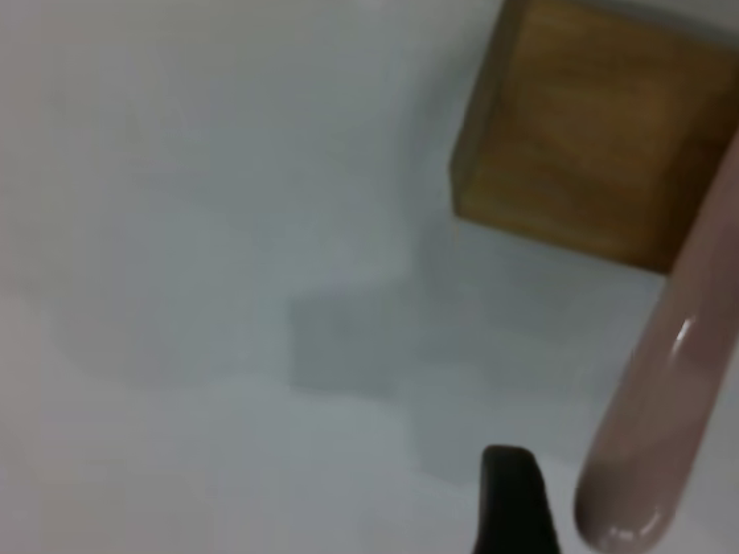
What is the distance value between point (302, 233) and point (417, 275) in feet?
0.081

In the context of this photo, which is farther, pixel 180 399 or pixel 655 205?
pixel 180 399

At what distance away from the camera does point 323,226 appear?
0.160m

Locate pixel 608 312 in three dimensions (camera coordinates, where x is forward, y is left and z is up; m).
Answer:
(0.163, -0.048, -0.007)

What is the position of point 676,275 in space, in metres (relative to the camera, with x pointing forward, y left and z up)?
(0.110, -0.042, 0.000)

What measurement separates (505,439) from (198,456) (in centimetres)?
6.8

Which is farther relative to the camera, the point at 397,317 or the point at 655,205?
the point at 397,317

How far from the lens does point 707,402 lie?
0.356 feet

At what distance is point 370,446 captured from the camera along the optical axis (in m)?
0.178

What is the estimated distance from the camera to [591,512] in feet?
0.369

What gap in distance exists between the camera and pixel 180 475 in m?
0.184

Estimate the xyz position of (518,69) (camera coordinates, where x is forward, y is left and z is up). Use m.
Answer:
(0.118, -0.022, 0.030)

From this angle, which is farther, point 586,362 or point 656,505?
point 586,362

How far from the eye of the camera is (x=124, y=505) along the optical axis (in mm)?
187

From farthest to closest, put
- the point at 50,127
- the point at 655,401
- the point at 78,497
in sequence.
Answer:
the point at 78,497 > the point at 50,127 > the point at 655,401

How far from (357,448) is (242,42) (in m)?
0.089

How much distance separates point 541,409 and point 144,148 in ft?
0.319

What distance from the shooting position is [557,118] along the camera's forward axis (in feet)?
0.389

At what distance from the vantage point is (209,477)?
0.183 meters

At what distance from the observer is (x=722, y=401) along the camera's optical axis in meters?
0.168

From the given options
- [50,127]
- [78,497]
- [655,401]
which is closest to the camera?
[655,401]

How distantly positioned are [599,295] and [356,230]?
0.050 m

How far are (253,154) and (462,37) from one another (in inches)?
1.77
